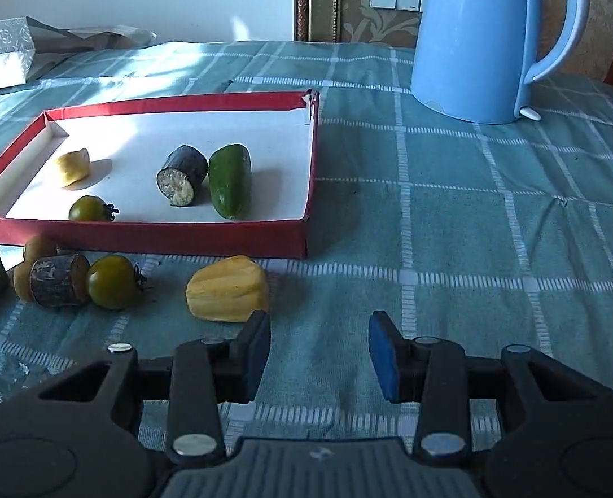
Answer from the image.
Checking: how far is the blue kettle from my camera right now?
376 millimeters

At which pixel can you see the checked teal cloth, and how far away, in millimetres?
(493, 210), 321 millimeters

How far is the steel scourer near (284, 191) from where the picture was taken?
I don't see the steel scourer anywhere in the frame.

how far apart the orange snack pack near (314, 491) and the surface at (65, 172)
No orange snack pack in view, so I can't say.

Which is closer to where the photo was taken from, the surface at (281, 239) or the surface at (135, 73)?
The surface at (281, 239)

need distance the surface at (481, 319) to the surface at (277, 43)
566 millimeters

